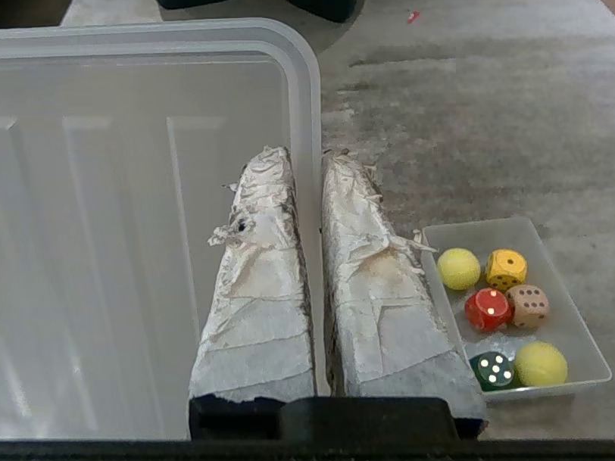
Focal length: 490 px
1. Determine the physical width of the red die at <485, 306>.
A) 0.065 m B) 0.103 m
A
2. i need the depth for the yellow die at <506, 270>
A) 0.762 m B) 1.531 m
A
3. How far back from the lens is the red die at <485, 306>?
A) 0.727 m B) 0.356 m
A
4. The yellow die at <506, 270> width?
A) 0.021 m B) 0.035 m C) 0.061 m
C
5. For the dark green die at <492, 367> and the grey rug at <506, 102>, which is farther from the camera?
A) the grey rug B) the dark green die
A
